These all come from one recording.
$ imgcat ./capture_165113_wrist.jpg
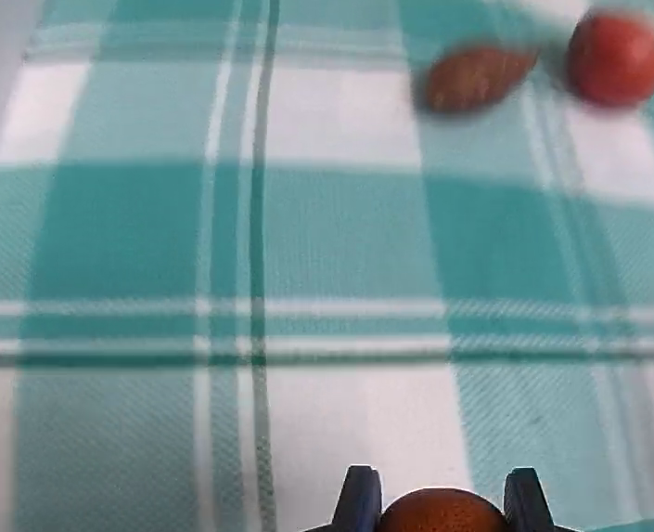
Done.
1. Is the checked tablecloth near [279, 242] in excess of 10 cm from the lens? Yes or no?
Yes.
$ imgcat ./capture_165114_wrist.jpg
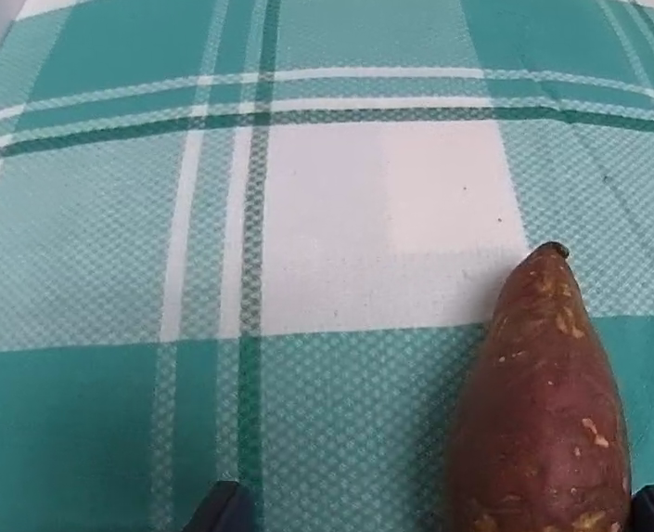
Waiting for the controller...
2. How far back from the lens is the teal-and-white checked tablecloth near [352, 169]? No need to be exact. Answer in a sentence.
As far as I can tell, the teal-and-white checked tablecloth near [352, 169] is 18 cm from the camera.
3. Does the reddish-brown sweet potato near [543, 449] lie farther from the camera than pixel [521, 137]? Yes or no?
No.
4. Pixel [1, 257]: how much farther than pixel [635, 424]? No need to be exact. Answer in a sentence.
Seen from the camera, pixel [1, 257] lies further off than pixel [635, 424] by about 4 cm.
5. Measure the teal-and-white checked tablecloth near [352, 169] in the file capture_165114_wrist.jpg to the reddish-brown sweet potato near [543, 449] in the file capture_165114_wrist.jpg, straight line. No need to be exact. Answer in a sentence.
From the teal-and-white checked tablecloth near [352, 169] in the file capture_165114_wrist.jpg to the reddish-brown sweet potato near [543, 449] in the file capture_165114_wrist.jpg it is 11 cm.
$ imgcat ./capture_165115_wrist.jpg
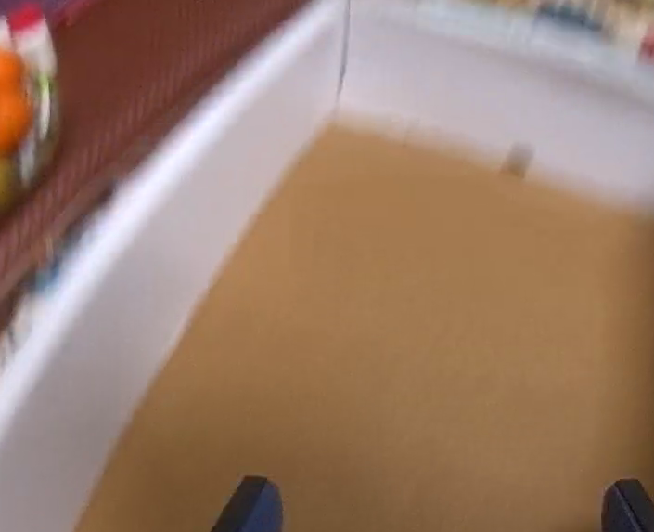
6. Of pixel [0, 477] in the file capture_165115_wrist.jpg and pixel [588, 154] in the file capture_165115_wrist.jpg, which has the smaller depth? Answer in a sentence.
Looking at pixel [0, 477] in the file capture_165115_wrist.jpg and pixel [588, 154] in the file capture_165115_wrist.jpg, what sits nearer the lens is pixel [0, 477] in the file capture_165115_wrist.jpg.
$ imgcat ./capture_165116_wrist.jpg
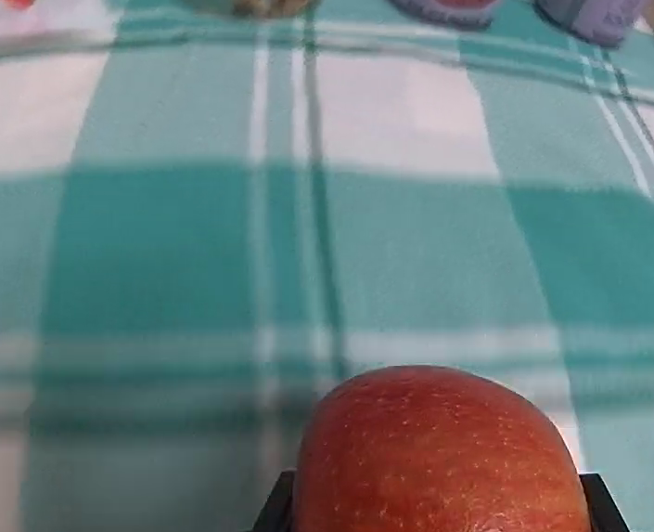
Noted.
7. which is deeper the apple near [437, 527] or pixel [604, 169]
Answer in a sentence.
Comparing pixel [604, 169] and the apple near [437, 527], the more distant object is pixel [604, 169].
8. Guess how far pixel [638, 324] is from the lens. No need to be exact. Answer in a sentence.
The distance from the camera to pixel [638, 324] is 19 cm.
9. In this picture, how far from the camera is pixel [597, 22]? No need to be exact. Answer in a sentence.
The estimated depth of pixel [597, 22] from the camera is 30 cm.
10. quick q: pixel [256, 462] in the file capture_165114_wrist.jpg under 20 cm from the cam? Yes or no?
Yes.
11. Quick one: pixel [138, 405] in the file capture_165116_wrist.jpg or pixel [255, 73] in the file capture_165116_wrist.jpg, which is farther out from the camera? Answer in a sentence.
For pixel [255, 73] in the file capture_165116_wrist.jpg versus pixel [138, 405] in the file capture_165116_wrist.jpg, the deeper object is pixel [255, 73] in the file capture_165116_wrist.jpg.
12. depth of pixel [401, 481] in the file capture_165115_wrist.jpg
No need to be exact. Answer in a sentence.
The estimated depth of pixel [401, 481] in the file capture_165115_wrist.jpg from the camera is 26 cm.
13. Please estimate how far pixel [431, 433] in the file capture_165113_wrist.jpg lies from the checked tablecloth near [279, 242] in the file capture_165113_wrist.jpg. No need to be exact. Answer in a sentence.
The distance from pixel [431, 433] in the file capture_165113_wrist.jpg to the checked tablecloth near [279, 242] in the file capture_165113_wrist.jpg is 10 cm.
